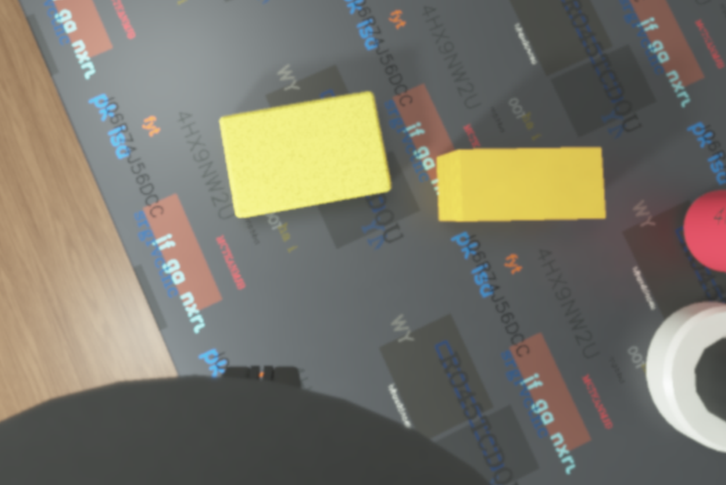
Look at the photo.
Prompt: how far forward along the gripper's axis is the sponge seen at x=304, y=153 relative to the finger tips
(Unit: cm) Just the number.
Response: 25.7

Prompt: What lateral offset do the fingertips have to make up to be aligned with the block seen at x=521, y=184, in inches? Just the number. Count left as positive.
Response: -5.3

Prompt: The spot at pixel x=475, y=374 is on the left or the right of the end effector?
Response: right

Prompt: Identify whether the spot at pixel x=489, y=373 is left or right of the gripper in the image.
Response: right

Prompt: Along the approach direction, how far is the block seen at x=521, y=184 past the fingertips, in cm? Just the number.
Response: 23.9

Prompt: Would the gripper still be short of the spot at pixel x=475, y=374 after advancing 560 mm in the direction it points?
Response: No.

